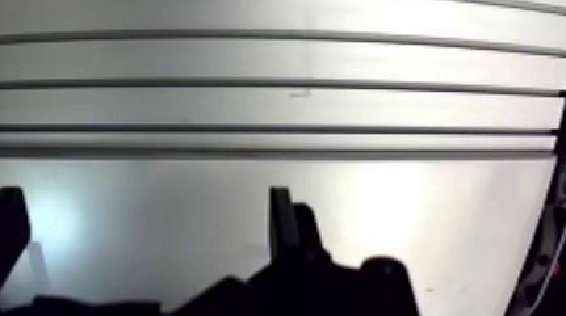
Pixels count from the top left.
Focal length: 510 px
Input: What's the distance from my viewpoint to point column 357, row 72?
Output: Roughly 0.508 m.
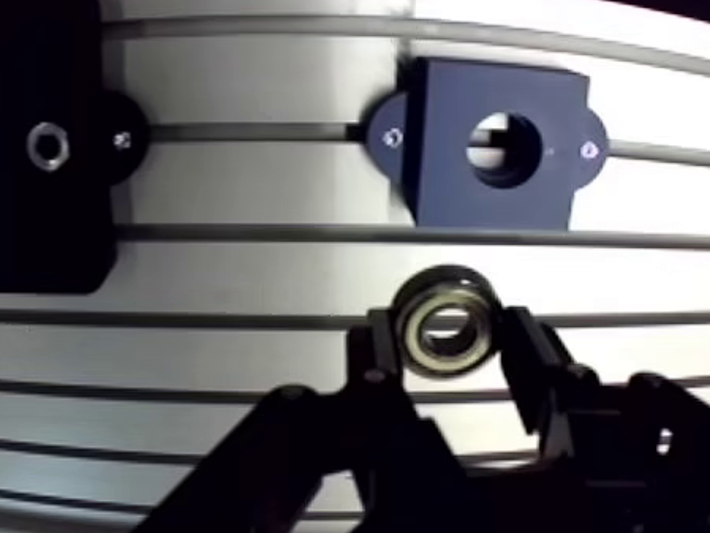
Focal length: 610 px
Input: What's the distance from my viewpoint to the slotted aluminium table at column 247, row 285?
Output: Roughly 0.304 m.
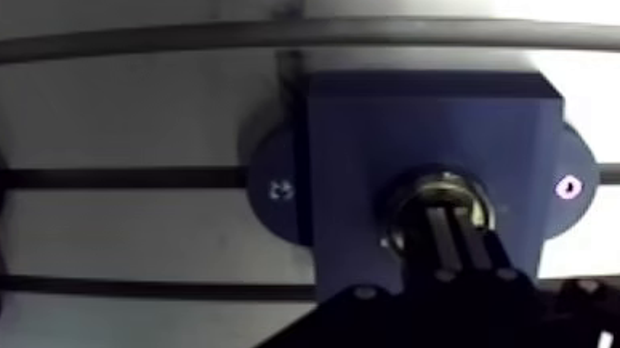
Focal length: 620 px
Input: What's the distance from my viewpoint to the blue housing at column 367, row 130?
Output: Roughly 0.173 m.
